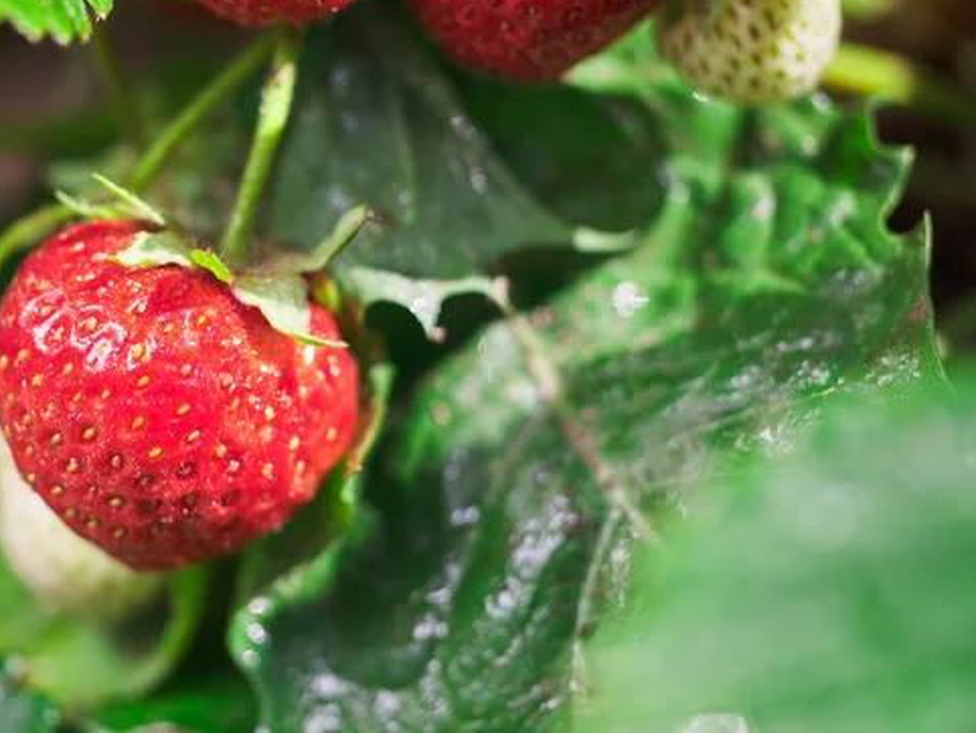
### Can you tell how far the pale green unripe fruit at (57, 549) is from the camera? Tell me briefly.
Looks like 203 millimeters.

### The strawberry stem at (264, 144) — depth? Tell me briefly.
That's 178 millimeters.

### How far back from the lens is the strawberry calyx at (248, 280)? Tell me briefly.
Close to 174 millimeters.

